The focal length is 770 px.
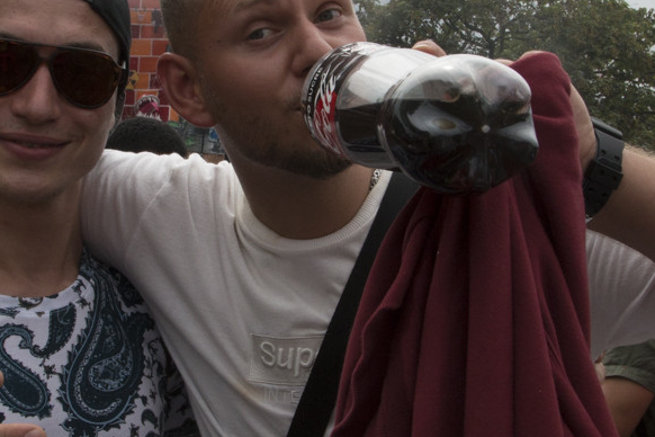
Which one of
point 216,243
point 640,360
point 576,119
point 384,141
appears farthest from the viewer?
point 640,360

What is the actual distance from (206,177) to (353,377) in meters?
0.98

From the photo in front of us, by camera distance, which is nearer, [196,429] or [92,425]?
[92,425]

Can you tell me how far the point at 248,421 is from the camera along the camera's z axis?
1.68 m

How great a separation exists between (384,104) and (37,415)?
103cm

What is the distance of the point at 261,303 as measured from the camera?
1700 mm

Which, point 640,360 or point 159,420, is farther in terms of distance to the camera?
point 640,360

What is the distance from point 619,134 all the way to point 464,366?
0.55m

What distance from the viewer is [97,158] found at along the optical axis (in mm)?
1720

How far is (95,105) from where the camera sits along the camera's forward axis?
1.66 meters

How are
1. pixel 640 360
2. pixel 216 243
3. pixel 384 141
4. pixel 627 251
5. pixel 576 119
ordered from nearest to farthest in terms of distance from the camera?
pixel 384 141, pixel 576 119, pixel 627 251, pixel 216 243, pixel 640 360

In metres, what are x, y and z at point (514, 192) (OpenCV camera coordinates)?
(0.25, -0.04, 1.10)

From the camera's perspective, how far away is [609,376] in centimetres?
376

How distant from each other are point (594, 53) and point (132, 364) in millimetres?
22044

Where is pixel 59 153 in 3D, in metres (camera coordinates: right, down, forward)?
(-0.59, -0.14, 1.64)

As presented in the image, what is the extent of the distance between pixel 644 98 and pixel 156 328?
22876mm

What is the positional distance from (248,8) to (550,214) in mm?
869

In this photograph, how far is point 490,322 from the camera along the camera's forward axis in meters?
0.97

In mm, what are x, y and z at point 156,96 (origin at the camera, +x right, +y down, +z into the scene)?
(-2141, -1535, 9489)

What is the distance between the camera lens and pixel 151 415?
168 centimetres

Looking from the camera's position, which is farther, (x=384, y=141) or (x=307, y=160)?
(x=307, y=160)

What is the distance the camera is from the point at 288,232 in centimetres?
175

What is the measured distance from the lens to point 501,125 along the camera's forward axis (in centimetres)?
87
